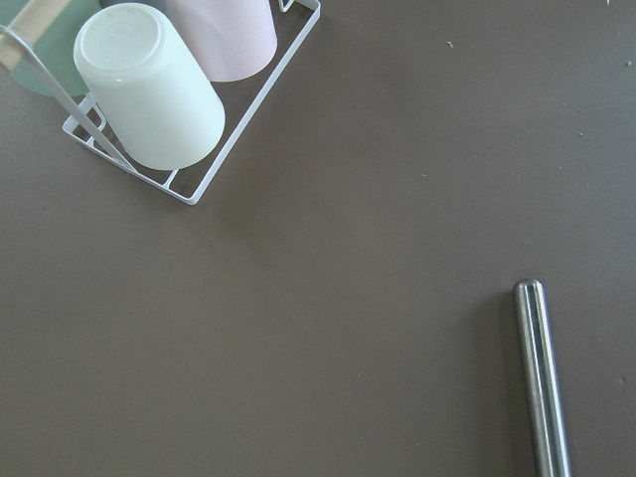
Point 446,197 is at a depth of 413 mm.
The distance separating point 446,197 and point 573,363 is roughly 174 mm.
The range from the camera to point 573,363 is 382 mm.
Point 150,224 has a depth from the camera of 399 mm.
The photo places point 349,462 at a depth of 360 mm.
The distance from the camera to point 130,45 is 253 mm.
